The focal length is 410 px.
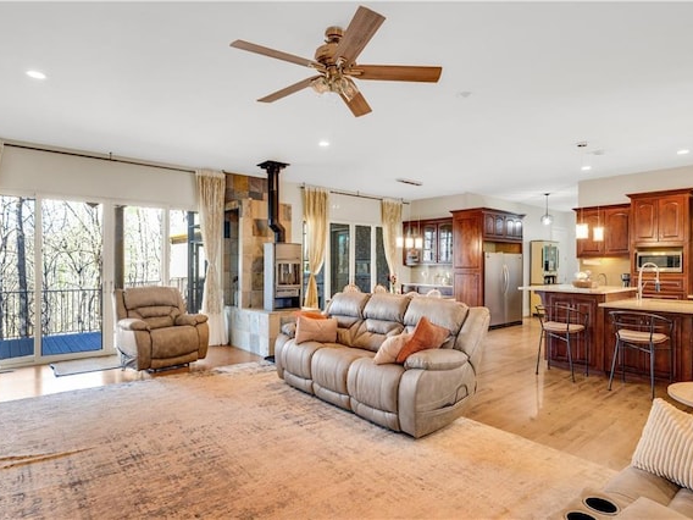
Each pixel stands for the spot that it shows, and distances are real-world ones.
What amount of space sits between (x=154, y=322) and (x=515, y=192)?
735 cm

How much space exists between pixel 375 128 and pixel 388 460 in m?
3.39

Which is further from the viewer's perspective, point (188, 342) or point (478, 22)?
point (188, 342)

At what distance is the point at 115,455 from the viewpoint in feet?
9.13

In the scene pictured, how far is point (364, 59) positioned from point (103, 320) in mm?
5111

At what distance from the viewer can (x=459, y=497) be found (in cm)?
235

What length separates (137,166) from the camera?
598cm

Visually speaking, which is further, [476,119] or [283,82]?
[476,119]

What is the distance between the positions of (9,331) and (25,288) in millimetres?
572

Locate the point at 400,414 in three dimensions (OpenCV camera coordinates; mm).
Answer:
(401, 1146, 3061)

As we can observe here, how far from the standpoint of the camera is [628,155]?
226 inches

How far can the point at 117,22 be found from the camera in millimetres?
2532

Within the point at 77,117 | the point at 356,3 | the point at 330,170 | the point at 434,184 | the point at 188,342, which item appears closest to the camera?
the point at 356,3

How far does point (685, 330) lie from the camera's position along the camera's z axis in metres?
4.41

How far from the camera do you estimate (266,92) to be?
3624 mm

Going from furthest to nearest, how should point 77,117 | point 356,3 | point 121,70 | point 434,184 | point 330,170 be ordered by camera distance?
1. point 434,184
2. point 330,170
3. point 77,117
4. point 121,70
5. point 356,3

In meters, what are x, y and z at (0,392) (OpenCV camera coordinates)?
(-3.50, 1.34, 4.06)

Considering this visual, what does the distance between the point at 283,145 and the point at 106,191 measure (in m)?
2.65

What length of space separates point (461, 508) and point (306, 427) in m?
1.40

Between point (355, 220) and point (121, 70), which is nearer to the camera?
point (121, 70)

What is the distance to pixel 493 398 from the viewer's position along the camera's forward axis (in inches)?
160

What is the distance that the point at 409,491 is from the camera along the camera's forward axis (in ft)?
7.92

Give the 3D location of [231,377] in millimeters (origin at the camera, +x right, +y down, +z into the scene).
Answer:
(-1313, 1338, 4630)
